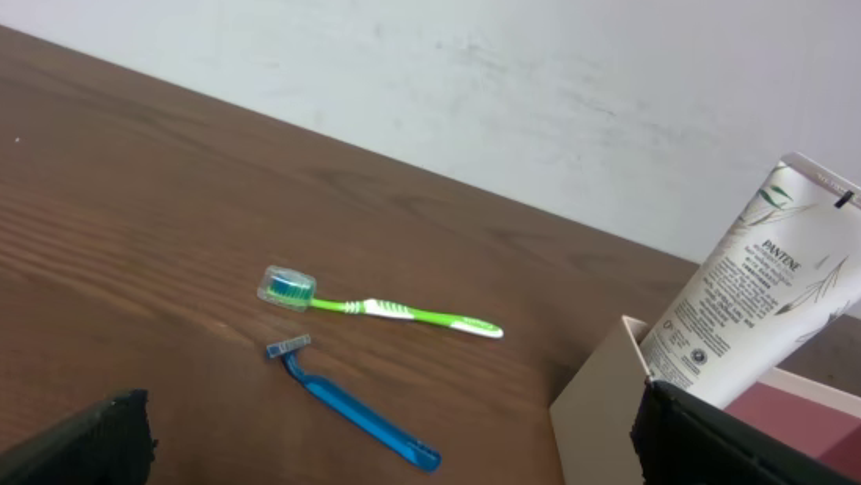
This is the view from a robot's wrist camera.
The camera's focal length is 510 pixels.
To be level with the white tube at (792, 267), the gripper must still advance 13 cm.
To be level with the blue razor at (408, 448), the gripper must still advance 13 cm.
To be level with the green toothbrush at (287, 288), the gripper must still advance 22 cm.
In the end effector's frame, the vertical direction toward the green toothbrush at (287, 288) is down.
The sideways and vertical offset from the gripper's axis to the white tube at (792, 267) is 19 cm right and 4 cm down.
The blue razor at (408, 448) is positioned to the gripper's right.
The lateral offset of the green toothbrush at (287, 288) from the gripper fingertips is 6 cm left.
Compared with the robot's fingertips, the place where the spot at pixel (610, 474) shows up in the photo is lower.
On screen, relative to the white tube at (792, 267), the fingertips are lower.
